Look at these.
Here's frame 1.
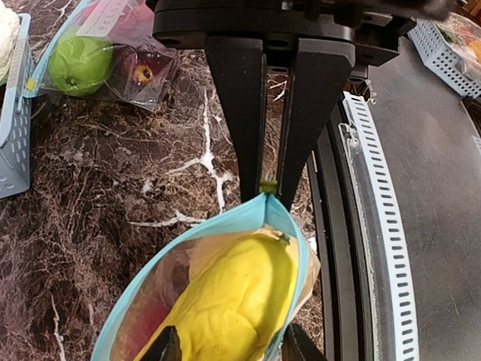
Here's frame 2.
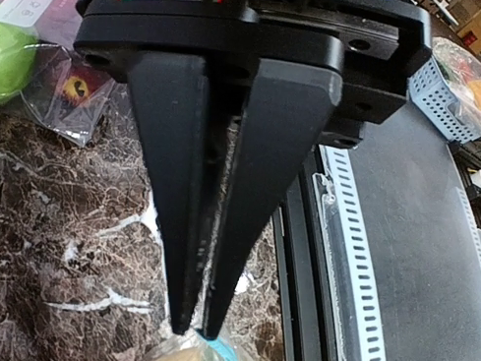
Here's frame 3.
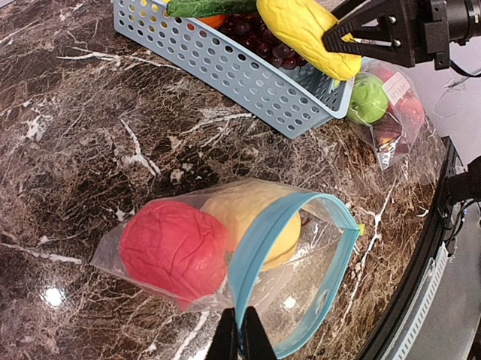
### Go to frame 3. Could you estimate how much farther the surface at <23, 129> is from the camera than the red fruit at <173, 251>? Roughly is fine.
Approximately 0.06 m.

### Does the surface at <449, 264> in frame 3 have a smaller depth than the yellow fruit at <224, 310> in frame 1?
Nope.

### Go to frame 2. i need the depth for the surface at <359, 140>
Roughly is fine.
Approximately 0.12 m.

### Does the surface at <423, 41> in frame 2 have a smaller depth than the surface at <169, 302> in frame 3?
Yep.

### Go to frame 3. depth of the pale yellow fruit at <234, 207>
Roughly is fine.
Approximately 0.18 m.

